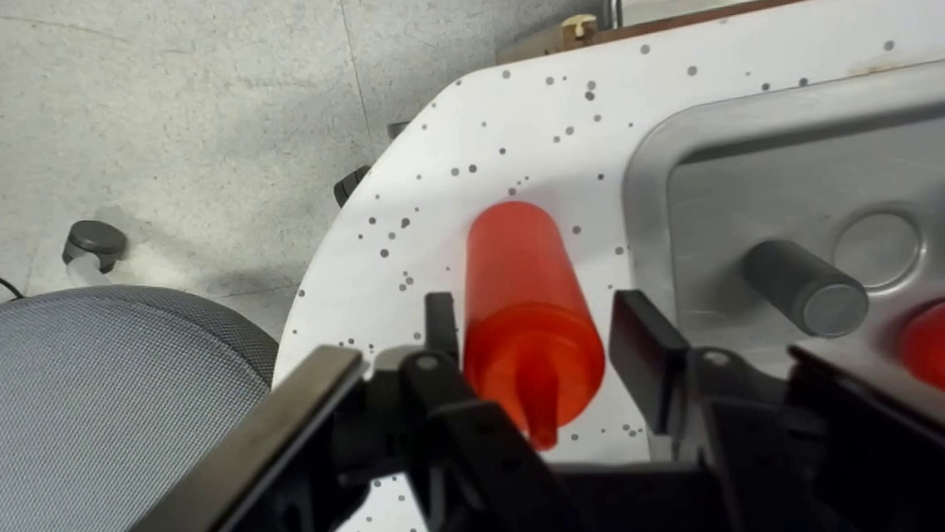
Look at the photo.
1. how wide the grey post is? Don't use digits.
three centimetres
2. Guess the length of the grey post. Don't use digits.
six centimetres
